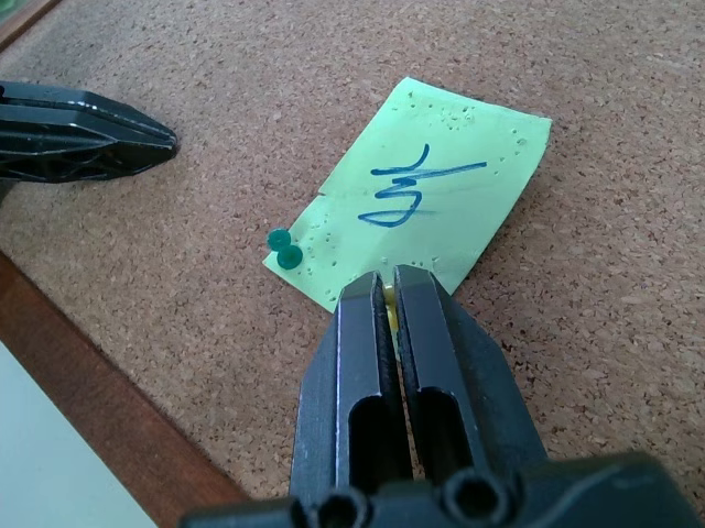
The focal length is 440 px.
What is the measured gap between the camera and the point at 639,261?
0.386ft

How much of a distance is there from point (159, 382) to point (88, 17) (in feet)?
0.66

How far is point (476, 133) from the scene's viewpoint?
140mm

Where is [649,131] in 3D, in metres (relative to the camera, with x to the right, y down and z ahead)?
(0.094, -0.041, 0.134)

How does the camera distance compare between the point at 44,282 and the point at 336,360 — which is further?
the point at 44,282

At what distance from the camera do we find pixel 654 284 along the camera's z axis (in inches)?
4.50

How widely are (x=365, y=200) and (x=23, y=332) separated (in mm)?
120

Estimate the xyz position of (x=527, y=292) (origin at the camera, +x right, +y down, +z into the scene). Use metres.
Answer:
(0.050, 0.008, 0.119)

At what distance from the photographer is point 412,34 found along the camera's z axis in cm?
16.9

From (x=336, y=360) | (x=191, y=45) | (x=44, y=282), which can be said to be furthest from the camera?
(x=191, y=45)

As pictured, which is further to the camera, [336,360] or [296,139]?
[296,139]

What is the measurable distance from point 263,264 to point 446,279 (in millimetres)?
56

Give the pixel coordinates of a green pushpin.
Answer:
(284, 250)

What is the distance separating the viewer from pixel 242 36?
0.19 metres

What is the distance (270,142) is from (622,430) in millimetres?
137

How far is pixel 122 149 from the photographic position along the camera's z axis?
15.3cm

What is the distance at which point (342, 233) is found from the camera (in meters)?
0.14

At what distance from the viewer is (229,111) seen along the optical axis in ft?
0.55

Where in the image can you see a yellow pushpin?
[390, 308]
